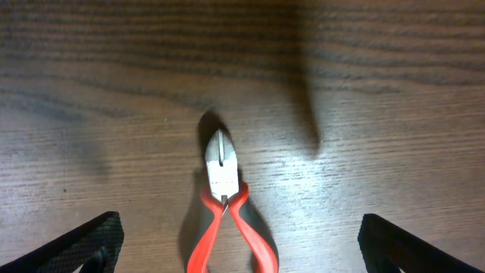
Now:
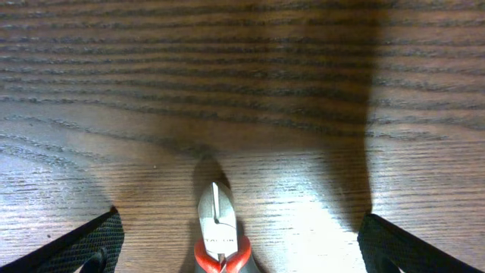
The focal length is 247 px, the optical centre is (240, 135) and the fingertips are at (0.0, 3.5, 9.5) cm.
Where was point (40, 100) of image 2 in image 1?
[63, 58]
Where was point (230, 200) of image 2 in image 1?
[233, 145]
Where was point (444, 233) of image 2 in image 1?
[403, 174]
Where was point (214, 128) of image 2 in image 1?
[218, 83]
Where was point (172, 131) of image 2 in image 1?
[182, 86]
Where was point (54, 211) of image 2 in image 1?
[72, 166]
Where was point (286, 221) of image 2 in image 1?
[277, 168]
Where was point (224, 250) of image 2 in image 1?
[226, 191]
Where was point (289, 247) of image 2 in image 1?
[280, 192]
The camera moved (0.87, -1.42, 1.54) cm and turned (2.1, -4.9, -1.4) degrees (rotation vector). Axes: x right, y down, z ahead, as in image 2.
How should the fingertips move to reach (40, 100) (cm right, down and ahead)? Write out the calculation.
Match in image 1: (63, 58)
Lens distortion: small
Without the rotation = (63, 58) rotated by (-2.1, 4.9, 1.4) degrees = (96, 68)
Parallax in x = 96 - 40 = 56 px
Pixels from centre = 96 - 240 = -144 px
Depth = (focal length × move right - pixels from centre × move ahead) / parallax = (247 × 0.87 - (-144) × 1.54) / 56 = (214.89 - (-221.76)) / 56 = 436.65 / 56 = 7.8 cm
Right of the camera = (x - centre x) × depth / focal length = (40 - 240) × 7.8 / 247 = -6.3 cm
Down from the camera = (y - centre y) × depth / focal length = (100 - 135) × 7.8 / 247 = -1.1 cm
Offset = (right, down, depth) - fingertips = (-6.3, -1.1, 7.8) - (0.0, 3.5, 9.5) = (-6.3, -4.6, -1.7) cm
Between the fingers? no
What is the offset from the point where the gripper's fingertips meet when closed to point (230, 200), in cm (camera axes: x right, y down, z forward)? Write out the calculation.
Match in image 1: (233, 145)
Lens distortion: small
Without the rotation = (233, 145) rotated by (-2.1, 4.9, 1.4) degrees = (254, 154)
Parallax in y = 154 - 200 = -46 px
Pixels from centre = 154 - 135 = 19 px
Depth = (focal length × move down - pixels from centre × move ahead) / parallax = (247 × (-1.42) - 19 × 1.54) / (-46) = (-350.74 - 29.26) / (-46) = -380 / (-46) = 8.3 cm
Right of the camera = (x - centre x) × depth / focal length = (230 - 240) × 8.3 / 247 = -0.3 cm
Down from the camera = (y - centre y) × depth / focal length = (200 - 135) × 8.3 / 247 = 2.2 cm
Offset = (right, down, depth) - fingertips = (-0.3, 2.2, 8.3) - (0.0, 3.5, 9.5) = (-0.3, -1.3, -1.2) cm
Between the fingers? maybe
